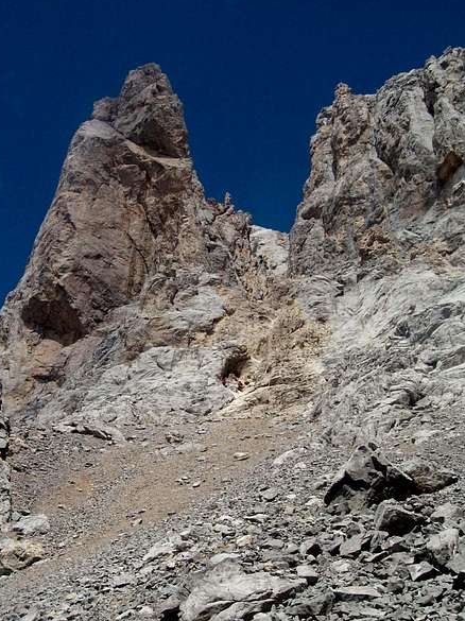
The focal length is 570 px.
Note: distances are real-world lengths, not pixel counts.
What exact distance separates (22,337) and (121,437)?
19.0 m

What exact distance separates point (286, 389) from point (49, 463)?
1181cm

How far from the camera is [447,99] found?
3640cm

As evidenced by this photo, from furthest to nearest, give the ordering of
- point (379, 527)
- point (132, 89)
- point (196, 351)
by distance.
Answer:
point (132, 89) > point (196, 351) > point (379, 527)

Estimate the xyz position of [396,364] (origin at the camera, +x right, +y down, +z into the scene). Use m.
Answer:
(6.33, 2.09, 21.78)

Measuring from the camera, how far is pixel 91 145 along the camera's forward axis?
4943 cm

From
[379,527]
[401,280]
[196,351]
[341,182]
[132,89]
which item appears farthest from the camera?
[132,89]

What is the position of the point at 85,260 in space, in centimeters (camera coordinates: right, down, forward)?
(-1131, -383, 4380)

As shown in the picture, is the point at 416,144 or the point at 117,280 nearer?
the point at 416,144

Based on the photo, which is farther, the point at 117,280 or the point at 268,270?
the point at 268,270

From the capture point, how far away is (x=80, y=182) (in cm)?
4742

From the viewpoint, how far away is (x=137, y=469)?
76.8ft

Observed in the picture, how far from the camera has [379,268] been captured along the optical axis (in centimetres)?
3322

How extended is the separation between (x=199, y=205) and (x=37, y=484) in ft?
110

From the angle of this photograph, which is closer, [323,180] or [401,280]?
[401,280]

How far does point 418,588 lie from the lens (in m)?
6.99

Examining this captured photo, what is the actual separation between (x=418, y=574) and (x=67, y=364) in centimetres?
3554

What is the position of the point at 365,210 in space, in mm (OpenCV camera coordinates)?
(9055, -6777, 38455)

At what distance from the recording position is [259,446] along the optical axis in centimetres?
2289

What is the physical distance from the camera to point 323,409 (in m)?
23.9

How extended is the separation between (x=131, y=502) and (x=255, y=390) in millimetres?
12168

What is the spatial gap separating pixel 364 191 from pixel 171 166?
60.1 ft

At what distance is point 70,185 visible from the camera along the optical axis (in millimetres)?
47461
